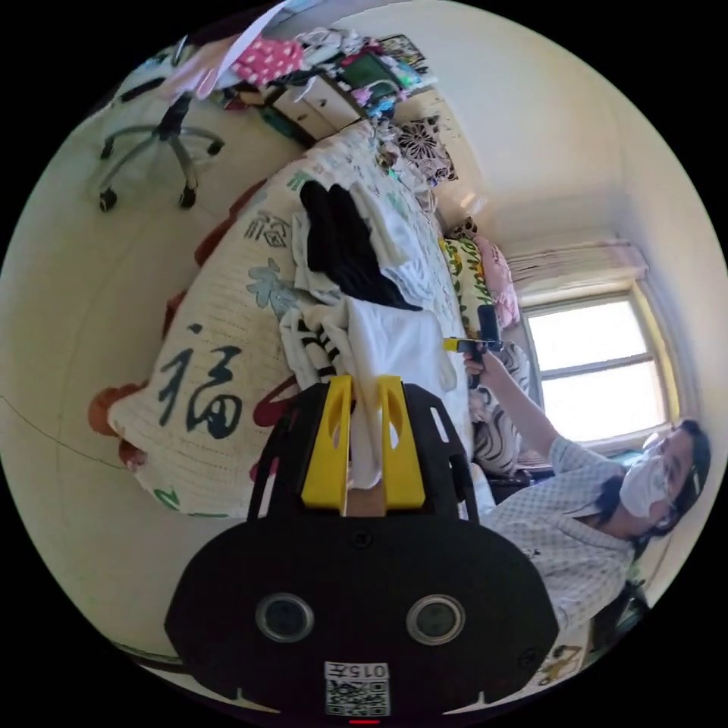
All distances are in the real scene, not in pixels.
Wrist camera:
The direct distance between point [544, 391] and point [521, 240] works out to 149 centimetres.
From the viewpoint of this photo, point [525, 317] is 162 centimetres away.
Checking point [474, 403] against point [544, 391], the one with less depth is point [474, 403].
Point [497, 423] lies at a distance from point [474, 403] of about 18 centimetres.
